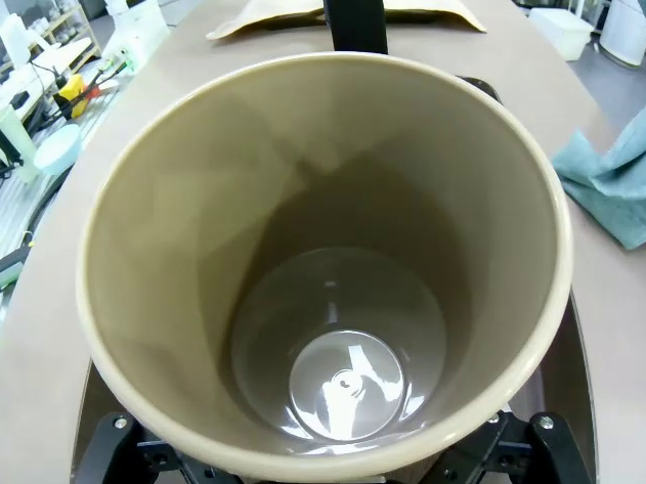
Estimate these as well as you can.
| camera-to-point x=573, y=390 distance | 155 mm |
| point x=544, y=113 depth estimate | 312 mm |
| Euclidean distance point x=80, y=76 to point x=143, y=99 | 498 mm |
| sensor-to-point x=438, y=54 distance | 384 mm |
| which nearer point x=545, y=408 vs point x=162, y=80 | point x=545, y=408 |
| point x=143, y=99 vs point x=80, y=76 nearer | point x=143, y=99 |
